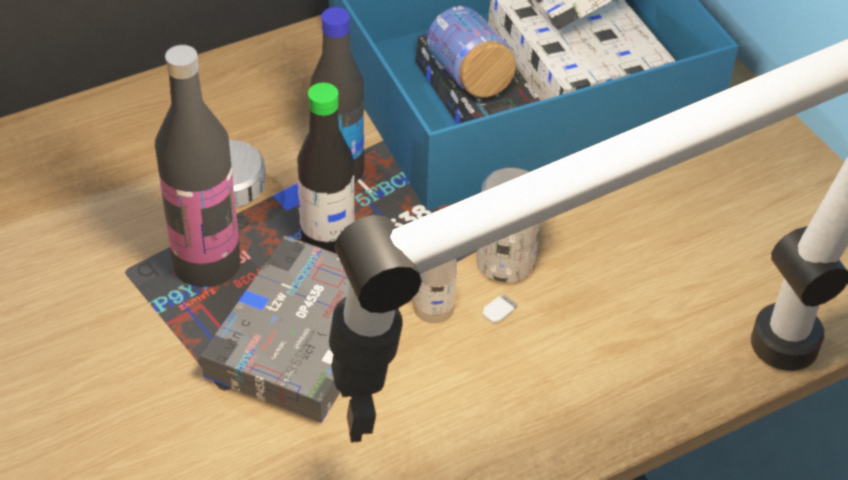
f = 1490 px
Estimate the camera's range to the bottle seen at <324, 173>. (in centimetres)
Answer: about 156cm
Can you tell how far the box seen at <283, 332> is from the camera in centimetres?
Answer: about 155cm
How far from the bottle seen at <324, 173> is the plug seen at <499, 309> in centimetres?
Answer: about 24cm
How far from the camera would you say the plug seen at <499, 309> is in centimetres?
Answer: about 162cm
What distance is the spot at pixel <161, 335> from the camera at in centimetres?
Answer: about 159cm
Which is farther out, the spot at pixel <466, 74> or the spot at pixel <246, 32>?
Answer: the spot at pixel <246, 32>
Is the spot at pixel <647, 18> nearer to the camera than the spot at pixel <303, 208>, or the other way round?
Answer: the spot at pixel <303, 208>
